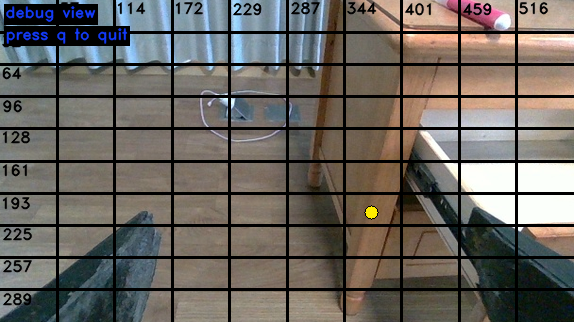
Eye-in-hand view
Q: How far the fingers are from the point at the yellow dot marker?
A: 0.431 m
